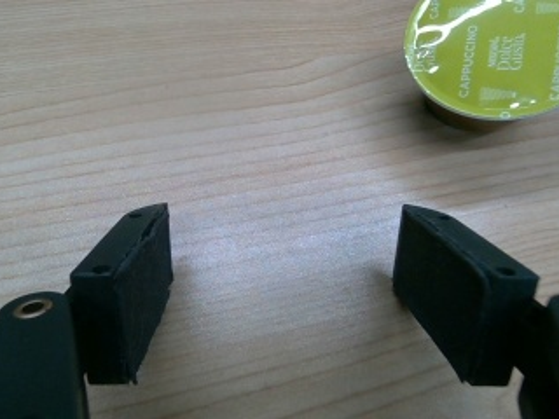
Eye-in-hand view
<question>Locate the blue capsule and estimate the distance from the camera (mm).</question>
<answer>not in this picture</answer>
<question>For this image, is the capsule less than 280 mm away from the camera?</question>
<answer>yes</answer>
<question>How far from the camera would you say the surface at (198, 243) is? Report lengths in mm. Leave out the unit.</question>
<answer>113</answer>
